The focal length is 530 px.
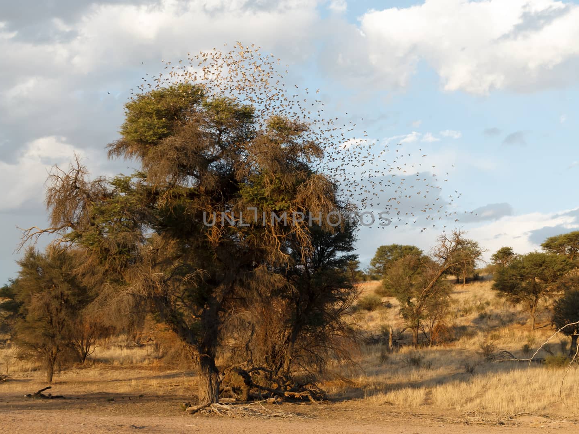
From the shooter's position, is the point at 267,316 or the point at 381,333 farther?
the point at 381,333

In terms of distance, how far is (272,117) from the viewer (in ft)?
45.7

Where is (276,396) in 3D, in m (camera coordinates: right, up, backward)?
(-0.39, -5.28, -15.65)

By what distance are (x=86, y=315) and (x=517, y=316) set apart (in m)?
30.1

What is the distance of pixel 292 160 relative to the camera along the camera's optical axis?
13.7 m

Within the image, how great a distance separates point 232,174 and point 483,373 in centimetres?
1310

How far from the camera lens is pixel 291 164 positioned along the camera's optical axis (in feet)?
44.7

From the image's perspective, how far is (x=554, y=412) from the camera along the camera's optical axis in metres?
13.8

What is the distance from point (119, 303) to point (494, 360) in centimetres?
1844

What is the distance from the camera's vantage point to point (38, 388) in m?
18.7

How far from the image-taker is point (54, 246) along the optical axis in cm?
1315

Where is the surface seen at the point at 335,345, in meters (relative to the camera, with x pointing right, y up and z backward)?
(1.53, -4.24, -17.47)

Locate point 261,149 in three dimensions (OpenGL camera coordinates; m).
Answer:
(-0.70, 1.66, -13.10)

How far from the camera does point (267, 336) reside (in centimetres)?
1702

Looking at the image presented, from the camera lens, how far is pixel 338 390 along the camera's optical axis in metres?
18.3

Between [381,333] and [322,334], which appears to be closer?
[322,334]

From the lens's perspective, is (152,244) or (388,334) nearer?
(152,244)

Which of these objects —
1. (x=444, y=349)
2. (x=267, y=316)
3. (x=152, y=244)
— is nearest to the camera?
(x=152, y=244)

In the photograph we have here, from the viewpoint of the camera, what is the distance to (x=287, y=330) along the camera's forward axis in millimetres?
17549

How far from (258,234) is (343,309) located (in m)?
5.37

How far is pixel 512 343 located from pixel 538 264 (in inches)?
342

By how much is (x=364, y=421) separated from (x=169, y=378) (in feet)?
38.8

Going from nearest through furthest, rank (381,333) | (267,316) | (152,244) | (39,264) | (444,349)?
(152,244) → (267,316) → (39,264) → (444,349) → (381,333)
